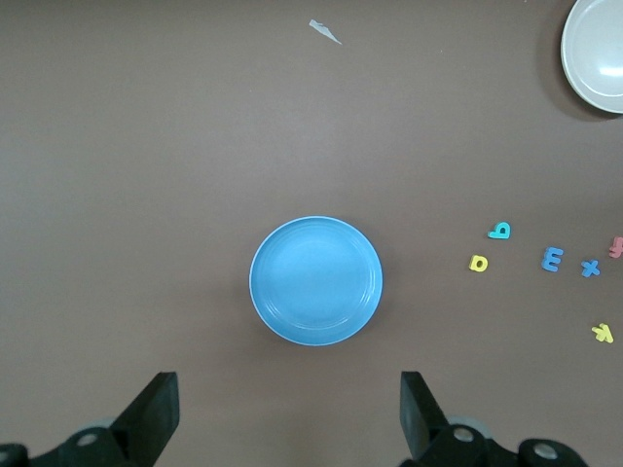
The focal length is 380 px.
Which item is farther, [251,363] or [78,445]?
[251,363]

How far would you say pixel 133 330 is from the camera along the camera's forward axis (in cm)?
58.7

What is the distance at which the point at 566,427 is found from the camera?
62.6 centimetres

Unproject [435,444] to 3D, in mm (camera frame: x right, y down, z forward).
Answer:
(33, 57, 103)

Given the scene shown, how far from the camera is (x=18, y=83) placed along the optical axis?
0.536m

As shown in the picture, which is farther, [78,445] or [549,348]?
[549,348]

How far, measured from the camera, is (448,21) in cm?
54.1

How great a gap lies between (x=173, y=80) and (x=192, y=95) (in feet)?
0.111

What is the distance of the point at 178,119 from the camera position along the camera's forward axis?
548 mm

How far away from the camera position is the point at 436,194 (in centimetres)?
57.3

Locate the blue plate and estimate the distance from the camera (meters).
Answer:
(315, 280), 0.578 meters

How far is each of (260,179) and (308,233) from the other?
107mm

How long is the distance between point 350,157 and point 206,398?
0.444 m

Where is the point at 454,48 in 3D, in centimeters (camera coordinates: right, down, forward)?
(20.4, -27.7, 54.6)

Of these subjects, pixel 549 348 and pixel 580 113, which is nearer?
pixel 580 113

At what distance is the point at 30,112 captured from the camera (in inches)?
21.33

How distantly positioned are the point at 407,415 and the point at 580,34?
64.2 cm

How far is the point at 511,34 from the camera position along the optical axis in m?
0.545
